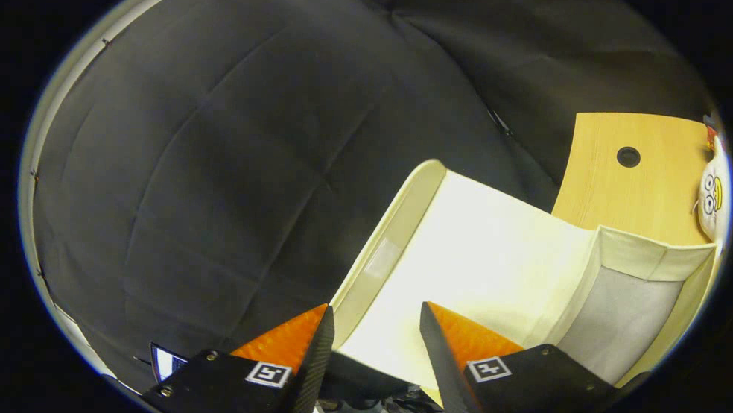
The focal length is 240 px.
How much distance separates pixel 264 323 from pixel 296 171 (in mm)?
543

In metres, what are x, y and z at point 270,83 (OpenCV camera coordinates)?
(-0.269, -0.390, 0.558)

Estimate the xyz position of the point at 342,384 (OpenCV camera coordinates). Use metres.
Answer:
(-0.119, 0.914, 0.814)

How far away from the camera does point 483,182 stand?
765mm

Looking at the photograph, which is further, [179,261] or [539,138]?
[539,138]

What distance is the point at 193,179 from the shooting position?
0.524m

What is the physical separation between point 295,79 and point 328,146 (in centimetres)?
24.7

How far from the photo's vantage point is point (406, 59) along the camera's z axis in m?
0.599

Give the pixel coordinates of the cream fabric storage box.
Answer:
(643, 251)

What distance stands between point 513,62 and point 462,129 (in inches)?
12.01

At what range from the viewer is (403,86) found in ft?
2.074

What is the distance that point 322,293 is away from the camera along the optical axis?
2.258ft

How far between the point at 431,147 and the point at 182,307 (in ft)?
3.118

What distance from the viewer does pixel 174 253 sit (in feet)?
1.657

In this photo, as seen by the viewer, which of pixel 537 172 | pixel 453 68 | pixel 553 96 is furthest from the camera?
pixel 537 172

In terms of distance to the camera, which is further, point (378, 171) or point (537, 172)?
point (537, 172)

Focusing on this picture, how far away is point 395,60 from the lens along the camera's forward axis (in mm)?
598

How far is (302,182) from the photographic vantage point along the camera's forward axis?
63.7 cm
